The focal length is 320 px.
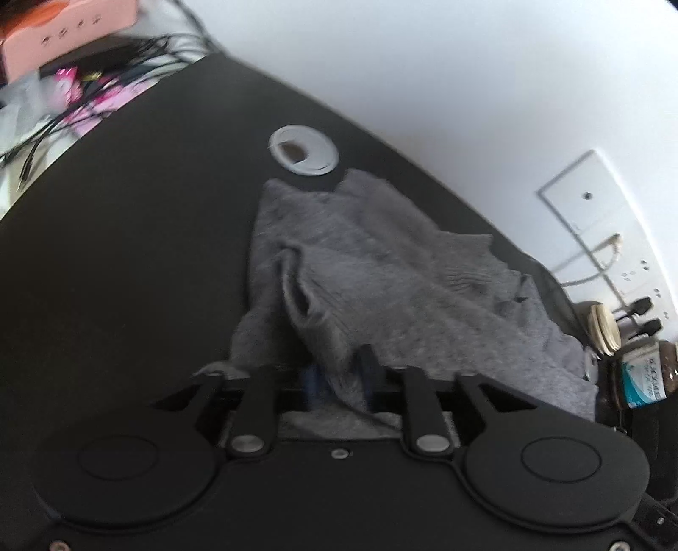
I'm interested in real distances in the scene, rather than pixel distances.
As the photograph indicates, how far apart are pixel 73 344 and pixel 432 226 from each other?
0.882 feet

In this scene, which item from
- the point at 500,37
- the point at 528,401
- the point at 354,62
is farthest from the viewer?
the point at 354,62

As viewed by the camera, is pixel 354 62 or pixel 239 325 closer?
pixel 239 325

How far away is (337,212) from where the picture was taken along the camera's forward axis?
0.21 metres

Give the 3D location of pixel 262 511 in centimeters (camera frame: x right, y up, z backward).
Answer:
(-1.2, -3.8, -4.0)

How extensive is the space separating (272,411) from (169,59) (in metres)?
0.37

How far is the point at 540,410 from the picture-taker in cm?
6.2

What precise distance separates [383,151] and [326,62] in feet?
0.35

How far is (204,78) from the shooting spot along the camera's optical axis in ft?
0.76

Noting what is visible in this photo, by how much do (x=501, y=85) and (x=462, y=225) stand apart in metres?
0.15

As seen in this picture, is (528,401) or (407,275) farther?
(407,275)

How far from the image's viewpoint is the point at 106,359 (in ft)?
0.41

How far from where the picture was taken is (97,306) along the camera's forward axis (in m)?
0.13

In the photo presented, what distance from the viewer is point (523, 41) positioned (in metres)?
0.17

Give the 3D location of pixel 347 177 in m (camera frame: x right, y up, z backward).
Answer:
(0.008, 0.080, -0.241)

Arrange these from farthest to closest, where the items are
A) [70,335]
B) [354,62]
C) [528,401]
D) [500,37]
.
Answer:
1. [354,62]
2. [500,37]
3. [70,335]
4. [528,401]

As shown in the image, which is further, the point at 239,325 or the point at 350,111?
the point at 350,111

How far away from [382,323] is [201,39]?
342 millimetres

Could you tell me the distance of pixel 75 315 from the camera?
12.5 centimetres

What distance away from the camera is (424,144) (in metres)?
0.29

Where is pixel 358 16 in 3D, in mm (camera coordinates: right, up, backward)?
(18, 228, -203)

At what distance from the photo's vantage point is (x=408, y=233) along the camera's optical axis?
0.24m

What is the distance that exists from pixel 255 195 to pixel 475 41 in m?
0.23
